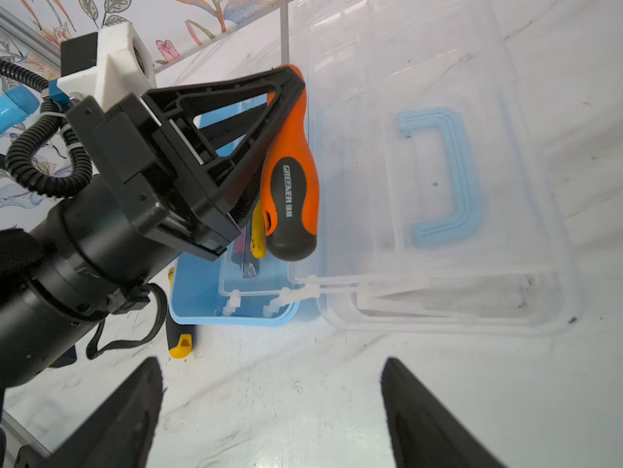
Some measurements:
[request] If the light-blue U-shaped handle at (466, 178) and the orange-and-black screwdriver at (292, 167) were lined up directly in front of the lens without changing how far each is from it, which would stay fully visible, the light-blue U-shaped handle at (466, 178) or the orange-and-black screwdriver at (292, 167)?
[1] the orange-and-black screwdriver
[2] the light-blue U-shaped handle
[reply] 1
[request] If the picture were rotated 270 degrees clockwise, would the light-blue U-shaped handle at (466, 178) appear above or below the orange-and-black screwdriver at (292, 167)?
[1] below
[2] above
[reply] 2
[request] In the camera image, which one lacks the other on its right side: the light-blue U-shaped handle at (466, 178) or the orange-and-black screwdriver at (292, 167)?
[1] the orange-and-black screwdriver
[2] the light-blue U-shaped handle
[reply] 2
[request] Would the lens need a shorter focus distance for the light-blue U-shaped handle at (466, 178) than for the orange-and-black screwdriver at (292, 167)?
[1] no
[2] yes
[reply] 1
